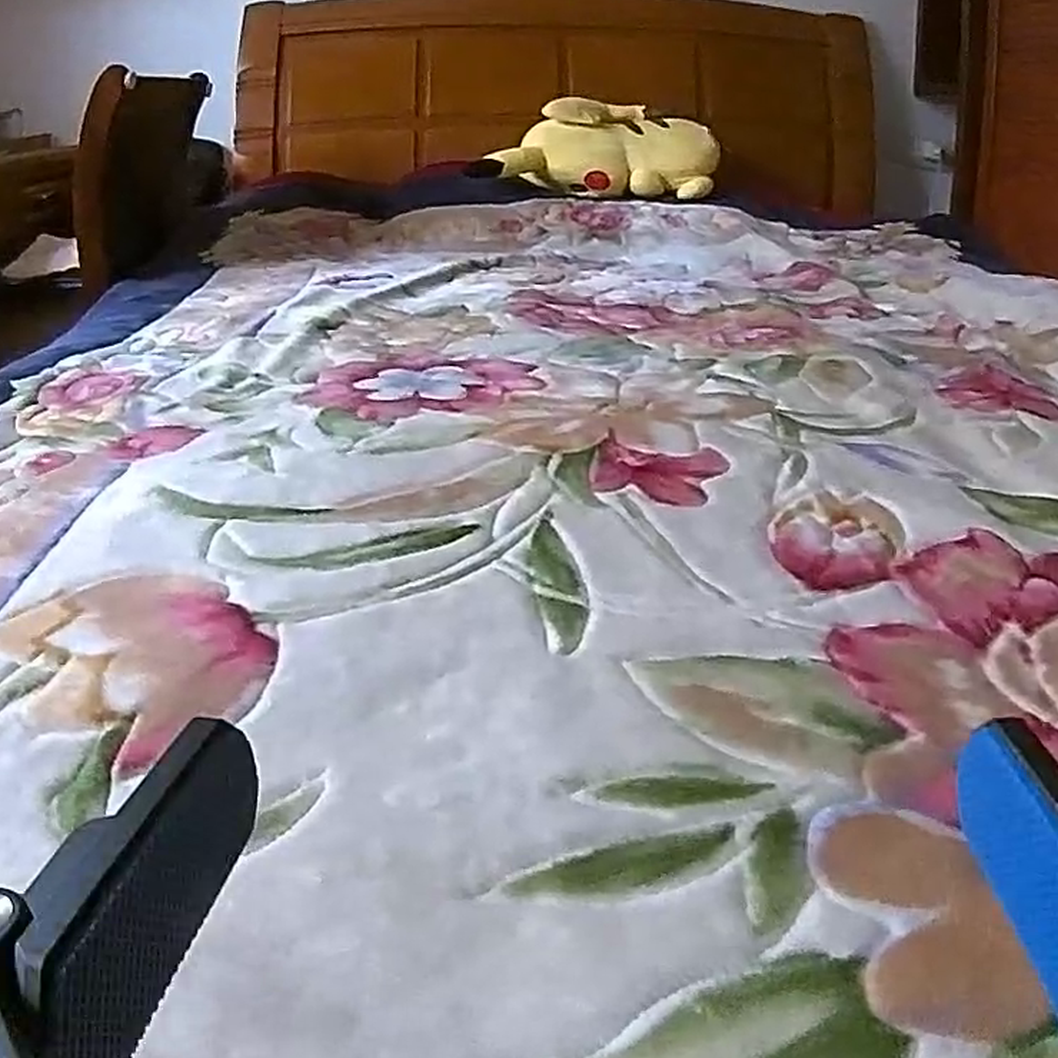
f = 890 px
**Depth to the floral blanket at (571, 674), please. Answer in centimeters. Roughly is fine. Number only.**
35

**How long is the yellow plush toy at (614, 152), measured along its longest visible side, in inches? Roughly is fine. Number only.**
15

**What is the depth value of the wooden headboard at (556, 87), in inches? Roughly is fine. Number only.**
67

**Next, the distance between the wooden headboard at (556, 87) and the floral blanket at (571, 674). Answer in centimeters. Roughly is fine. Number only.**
162

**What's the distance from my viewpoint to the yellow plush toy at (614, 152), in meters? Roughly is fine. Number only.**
1.56

